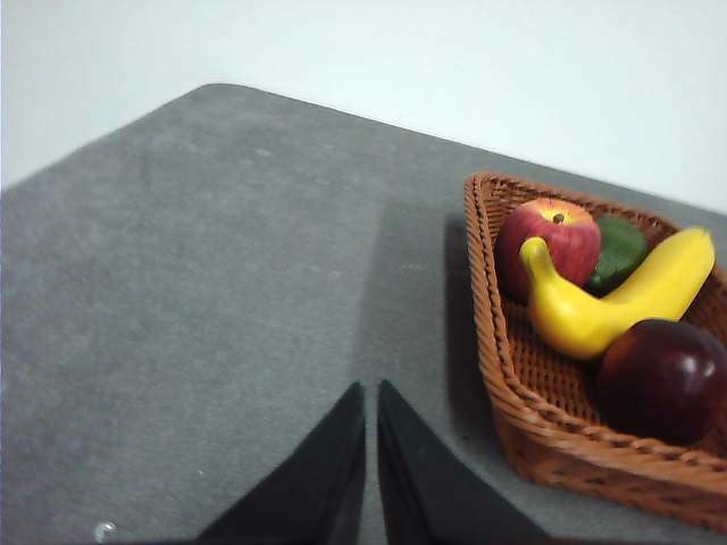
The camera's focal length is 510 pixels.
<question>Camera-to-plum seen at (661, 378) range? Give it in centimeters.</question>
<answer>around 26.2cm</answer>
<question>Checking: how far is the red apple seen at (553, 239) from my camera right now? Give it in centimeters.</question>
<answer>around 33.6cm</answer>
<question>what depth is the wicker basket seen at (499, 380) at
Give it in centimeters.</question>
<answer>around 22.4cm</answer>
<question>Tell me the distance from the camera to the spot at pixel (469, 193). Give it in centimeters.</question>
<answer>around 39.8cm</answer>
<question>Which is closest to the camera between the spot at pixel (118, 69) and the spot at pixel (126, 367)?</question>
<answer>the spot at pixel (126, 367)</answer>
